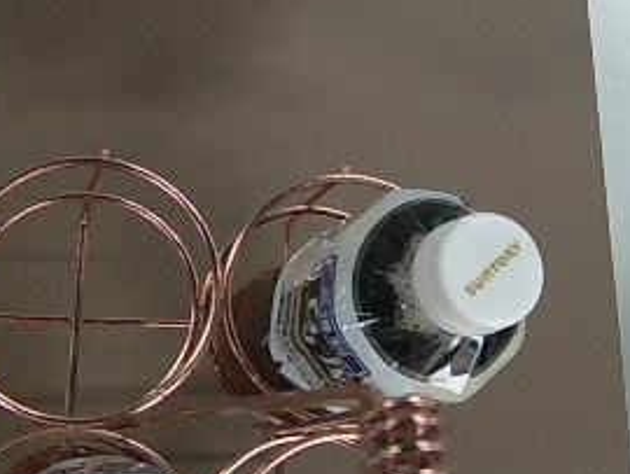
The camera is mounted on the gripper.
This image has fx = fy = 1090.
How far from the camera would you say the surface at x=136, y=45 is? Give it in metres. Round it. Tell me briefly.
The estimated depth of the surface at x=136, y=45 from the camera is 0.53 metres.
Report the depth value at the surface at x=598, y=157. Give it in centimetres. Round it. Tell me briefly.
In camera coordinates, the surface at x=598, y=157 has a depth of 57 centimetres.
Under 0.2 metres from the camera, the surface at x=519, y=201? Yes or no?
No
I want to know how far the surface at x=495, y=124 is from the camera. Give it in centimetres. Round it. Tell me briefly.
The camera is separated from the surface at x=495, y=124 by 56 centimetres.
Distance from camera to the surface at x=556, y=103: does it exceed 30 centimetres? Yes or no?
Yes
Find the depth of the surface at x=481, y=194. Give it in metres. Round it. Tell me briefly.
The surface at x=481, y=194 is at a depth of 0.56 metres.
